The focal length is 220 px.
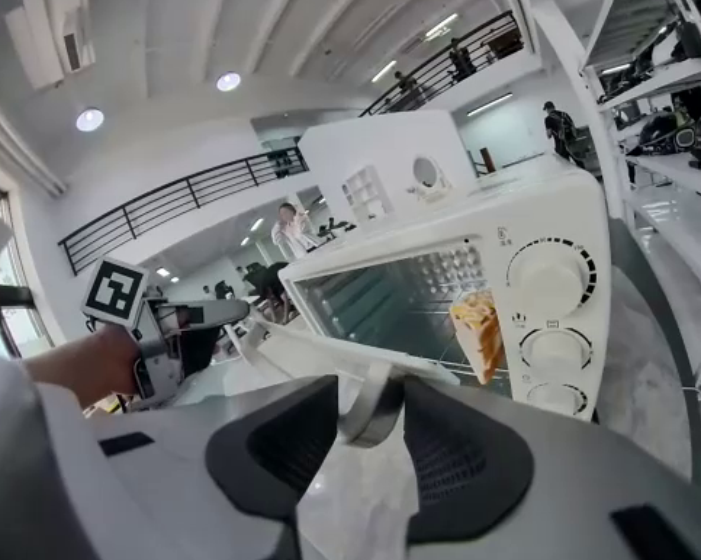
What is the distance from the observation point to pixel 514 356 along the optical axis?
14.3 centimetres

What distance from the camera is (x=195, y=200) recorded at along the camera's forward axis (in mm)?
3991

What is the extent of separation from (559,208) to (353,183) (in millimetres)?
4893

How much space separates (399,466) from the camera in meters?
0.23

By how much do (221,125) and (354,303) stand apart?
19.966 feet

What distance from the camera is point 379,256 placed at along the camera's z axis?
0.618ft

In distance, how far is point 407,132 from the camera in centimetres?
328.1

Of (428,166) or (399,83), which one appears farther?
(399,83)

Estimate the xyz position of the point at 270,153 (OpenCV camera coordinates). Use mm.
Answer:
(-2098, -3219, 5012)

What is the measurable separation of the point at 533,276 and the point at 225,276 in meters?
6.87

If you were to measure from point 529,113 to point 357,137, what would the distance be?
12.061ft

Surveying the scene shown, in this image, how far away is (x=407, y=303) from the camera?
53.7 centimetres

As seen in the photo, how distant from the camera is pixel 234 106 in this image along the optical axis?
14.028ft

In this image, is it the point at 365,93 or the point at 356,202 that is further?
the point at 365,93

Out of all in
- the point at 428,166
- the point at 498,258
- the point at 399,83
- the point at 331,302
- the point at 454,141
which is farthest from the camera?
the point at 399,83

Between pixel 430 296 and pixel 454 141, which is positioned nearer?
pixel 430 296

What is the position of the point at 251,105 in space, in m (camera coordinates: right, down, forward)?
(-2.643, -4.444, 4.512)

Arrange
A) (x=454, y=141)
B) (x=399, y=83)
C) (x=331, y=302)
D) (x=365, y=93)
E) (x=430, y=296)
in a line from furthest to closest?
(x=365, y=93) > (x=399, y=83) > (x=454, y=141) > (x=430, y=296) > (x=331, y=302)

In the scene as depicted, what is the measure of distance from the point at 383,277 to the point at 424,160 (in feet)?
12.08

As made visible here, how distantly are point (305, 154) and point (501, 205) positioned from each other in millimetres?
6058

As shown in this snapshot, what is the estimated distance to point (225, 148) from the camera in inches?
169.86

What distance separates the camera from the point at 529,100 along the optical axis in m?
2.79

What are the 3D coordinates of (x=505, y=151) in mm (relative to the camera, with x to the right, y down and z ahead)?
(3389, -2849, 3697)
